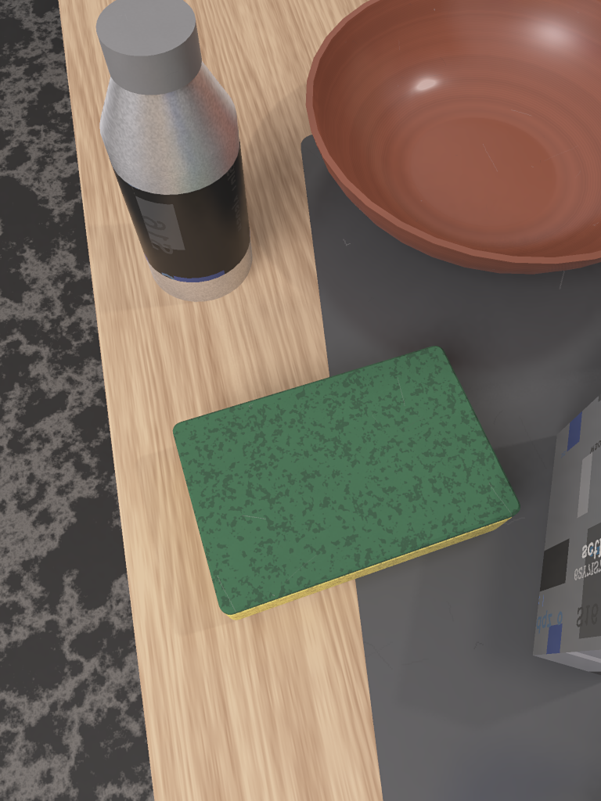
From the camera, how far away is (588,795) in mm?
196

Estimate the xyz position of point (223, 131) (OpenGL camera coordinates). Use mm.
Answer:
(-26, 92, -206)

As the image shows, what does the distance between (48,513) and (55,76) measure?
48.94 inches

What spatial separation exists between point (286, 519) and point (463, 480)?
0.06 m

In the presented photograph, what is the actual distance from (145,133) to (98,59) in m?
0.19

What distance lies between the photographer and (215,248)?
24.6 centimetres

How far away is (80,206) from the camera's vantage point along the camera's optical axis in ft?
4.83

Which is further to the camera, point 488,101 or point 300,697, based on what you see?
point 488,101

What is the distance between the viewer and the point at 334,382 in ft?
0.74

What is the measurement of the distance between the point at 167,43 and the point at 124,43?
0.01 metres

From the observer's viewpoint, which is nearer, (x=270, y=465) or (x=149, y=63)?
(x=149, y=63)

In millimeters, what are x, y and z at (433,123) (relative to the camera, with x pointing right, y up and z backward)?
(70, 145, -316)

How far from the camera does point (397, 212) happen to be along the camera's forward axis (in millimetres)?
286

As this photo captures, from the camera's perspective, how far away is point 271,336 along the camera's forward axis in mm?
267

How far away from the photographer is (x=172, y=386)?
0.26 m

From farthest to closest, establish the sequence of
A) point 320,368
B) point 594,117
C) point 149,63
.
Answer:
point 594,117, point 320,368, point 149,63

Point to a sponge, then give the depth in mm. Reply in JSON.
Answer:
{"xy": [339, 479], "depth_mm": 211}

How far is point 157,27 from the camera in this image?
18.1 cm
